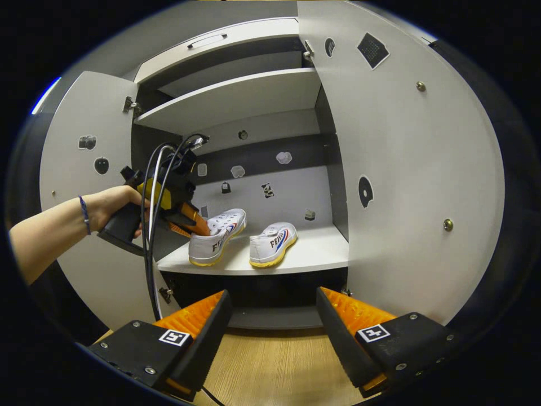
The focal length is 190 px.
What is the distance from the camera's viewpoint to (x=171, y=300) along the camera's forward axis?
0.376 metres

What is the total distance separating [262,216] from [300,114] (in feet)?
1.411

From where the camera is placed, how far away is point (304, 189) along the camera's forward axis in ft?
1.957

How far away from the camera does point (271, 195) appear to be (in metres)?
0.608

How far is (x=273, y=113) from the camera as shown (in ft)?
1.825

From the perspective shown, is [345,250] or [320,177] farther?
[320,177]

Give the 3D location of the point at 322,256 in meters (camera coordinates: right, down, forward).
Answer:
(0.113, 0.130, 0.361)

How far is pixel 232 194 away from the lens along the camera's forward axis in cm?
61.9

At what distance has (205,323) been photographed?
0.088 m

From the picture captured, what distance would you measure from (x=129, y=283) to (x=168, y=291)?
138 millimetres

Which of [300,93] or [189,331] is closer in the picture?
[189,331]

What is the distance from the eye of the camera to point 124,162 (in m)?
0.311

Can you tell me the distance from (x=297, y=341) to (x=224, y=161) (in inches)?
27.94

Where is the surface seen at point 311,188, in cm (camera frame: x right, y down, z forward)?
(14.0, -5.5, 59.3)

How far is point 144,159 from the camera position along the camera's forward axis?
0.392 meters

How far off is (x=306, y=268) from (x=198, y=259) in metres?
0.220

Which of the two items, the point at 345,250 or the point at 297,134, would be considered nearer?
the point at 345,250

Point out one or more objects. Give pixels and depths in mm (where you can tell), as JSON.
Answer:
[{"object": "held shoe", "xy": [217, 237], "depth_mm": 353}, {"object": "wooden floor", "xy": [275, 366]}]
